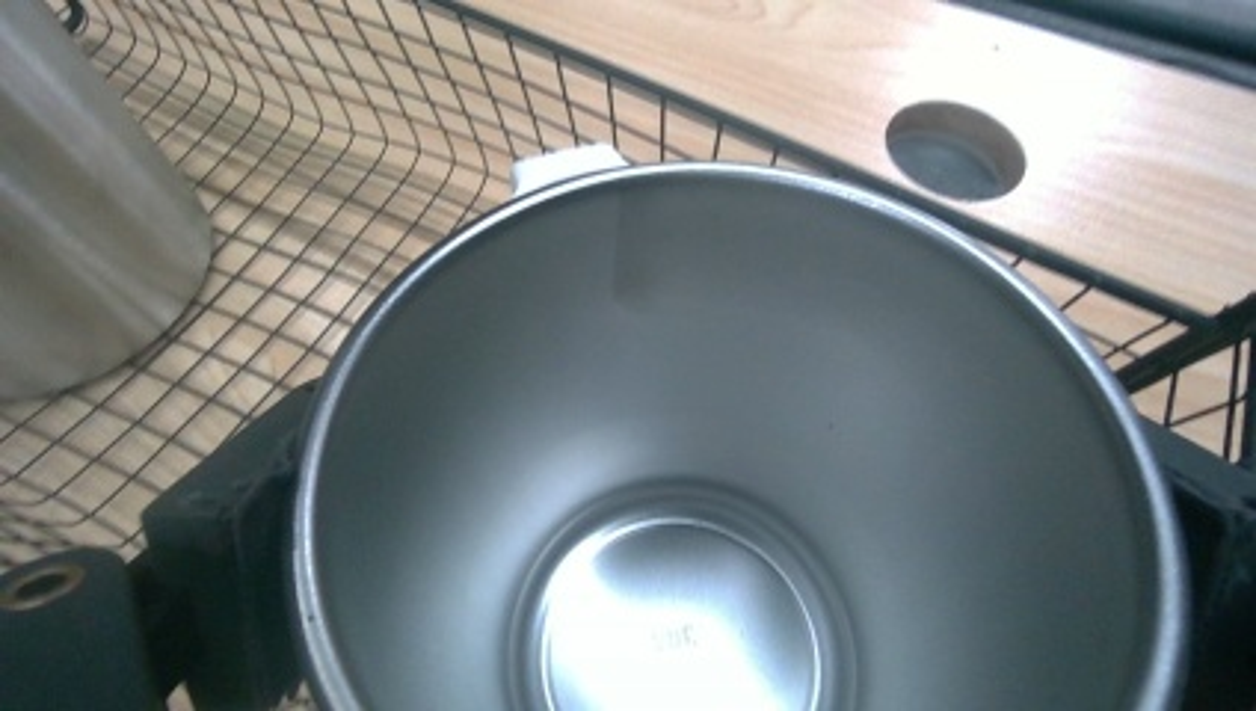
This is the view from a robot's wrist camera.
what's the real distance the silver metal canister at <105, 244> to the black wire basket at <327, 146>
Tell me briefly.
Estimated: 3.2 inches.
